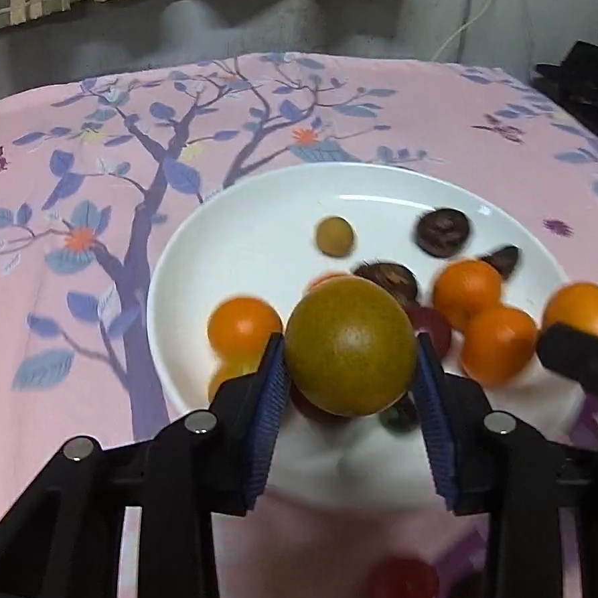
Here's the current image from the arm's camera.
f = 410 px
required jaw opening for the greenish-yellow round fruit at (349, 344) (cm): 4.0
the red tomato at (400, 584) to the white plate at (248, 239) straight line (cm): 22.3
